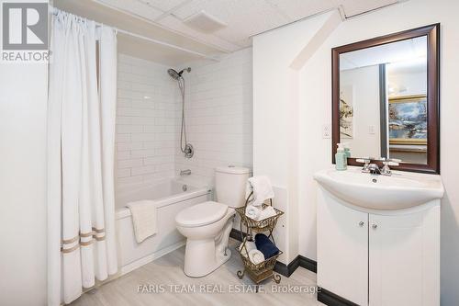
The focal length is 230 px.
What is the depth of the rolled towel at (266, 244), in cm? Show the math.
Opposite edges: (255, 234), (274, 256)
Physical span ≈ 23.6 cm
Apparent span = √((274 - 255)² + (256 - 234)²) = 29 px
Depth = focal length × physical span / apparent span = 230 × 23.6 / 29 = 187.2 cm
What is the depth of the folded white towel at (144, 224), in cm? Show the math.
Opposite edges: (141, 200), (141, 242)
Physical span ≈ 37.7 cm
Apparent span = 242 - 200 = 42 px
Depth = focal length × physical span / apparent span = 230 × 37.7 / 42 = 206.5 cm
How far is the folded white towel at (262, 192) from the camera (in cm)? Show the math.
Opposite edges: (256, 176), (260, 205)
Physical span ≈ 24.4 cm
Apparent span = √((260 - 256)² + (205 - 176)²) = 29 px
Depth = focal length × physical span / apparent span = 230 × 24.4 / 29 = 193.5 cm
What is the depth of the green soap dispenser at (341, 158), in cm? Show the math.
Opposite edges: (341, 143), (341, 170)
Physical span ≈ 20.4 cm
Apparent span = 170 - 143 = 27 px
Depth = focal length × physical span / apparent span = 230 × 20.4 / 27 = 173.8 cm
